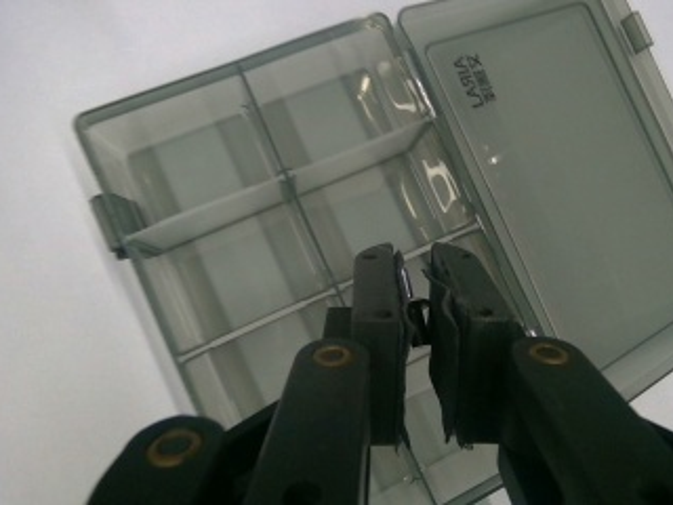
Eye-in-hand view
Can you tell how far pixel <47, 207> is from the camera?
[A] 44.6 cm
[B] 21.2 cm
B
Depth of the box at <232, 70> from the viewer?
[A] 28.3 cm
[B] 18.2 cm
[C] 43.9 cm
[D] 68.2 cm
B
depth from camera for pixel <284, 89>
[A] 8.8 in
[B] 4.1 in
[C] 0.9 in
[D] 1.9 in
A
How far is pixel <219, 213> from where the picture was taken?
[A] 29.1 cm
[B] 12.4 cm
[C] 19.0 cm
C
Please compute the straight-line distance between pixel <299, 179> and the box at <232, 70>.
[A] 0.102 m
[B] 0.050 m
B
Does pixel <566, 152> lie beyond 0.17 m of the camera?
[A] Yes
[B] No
A
